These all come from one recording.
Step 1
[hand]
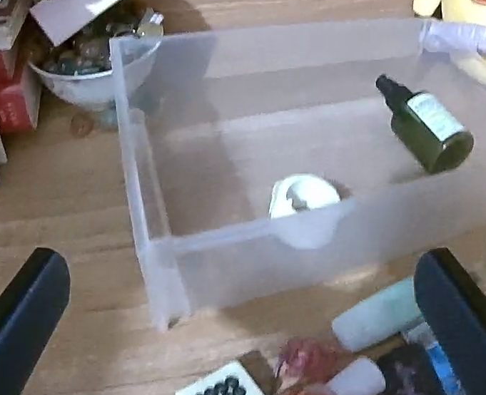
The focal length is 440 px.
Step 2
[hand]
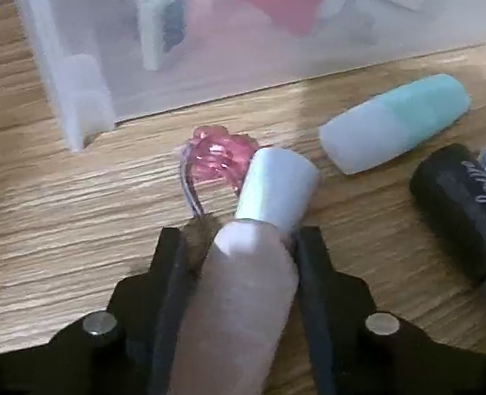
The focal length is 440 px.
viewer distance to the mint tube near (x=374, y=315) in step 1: 218 mm
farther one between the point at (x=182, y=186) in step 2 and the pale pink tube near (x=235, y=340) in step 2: The point at (x=182, y=186) in step 2
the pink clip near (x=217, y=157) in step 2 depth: 151 mm
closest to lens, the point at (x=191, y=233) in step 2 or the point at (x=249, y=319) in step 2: The point at (x=249, y=319) in step 2
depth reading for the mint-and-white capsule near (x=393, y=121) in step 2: 153 mm
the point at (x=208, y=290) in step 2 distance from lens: 109 mm
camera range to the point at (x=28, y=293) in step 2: 123 mm
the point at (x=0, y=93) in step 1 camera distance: 264 mm
